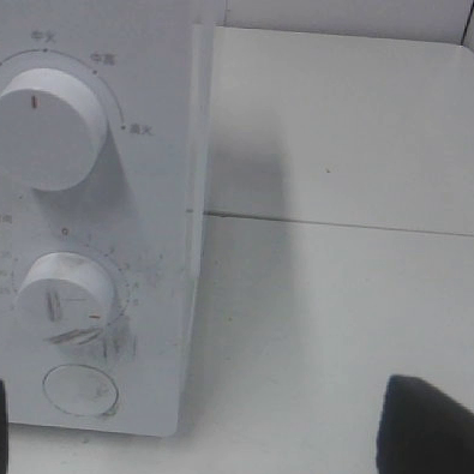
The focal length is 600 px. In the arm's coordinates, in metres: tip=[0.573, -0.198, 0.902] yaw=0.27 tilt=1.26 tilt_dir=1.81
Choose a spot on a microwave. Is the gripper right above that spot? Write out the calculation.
Microwave: pixel (9, 150)
Spot straight below the gripper: below the picture
Error right in the picture ≈ -0.060 m
Error up in the picture ≈ 0.104 m
Picture right, in the arm's axes = (cos(yaw), sin(yaw)) = (cos(0.27), sin(0.27)) = (0.964, 0.267)
Picture up, in the arm's axes = (-sin(yaw), cos(yaw)) = (-0.267, 0.964)
Move = error right × picture right + error up × picture up = -0.060 × (0.964, 0.267) + 0.104 × (-0.267, 0.964) = (-0.086, 0.084) m
New position = tip + move = (0.573, -0.198) + (-0.086, 0.084) = (0.487, -0.114) m
Length of the move = √((-0.086)² + 0.084²) = 0.120 m
Lined up (within 0.02 m)? 0.120 ≥ 0.02, so no
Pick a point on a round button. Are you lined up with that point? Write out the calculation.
Round button: pixel (81, 390)
Spot straight below the gripper: below the picture
Error right in the picture ≈ -0.040 m
Error up in the picture ≈ 0.111 m
Picture right, in the arm's axes = (cos(yaw), sin(yaw)) = (cos(0.27), sin(0.27)) = (0.964, 0.267)
Picture up, in the arm's axes = (-sin(yaw), cos(yaw)) = (-0.267, 0.964)
Move = error right × picture right + error up × picture up = -0.040 × (0.964, 0.267) + 0.111 × (-0.267, 0.964) = (-0.068, 0.096) m
New position = tip + move = (0.573, -0.198) + (-0.068, 0.096) = (0.505, -0.102) m
Length of the move = √((-0.068)² + 0.096²) = 0.118 m
Lined up (within 0.02 m)? 0.118 ≥ 0.02, so no
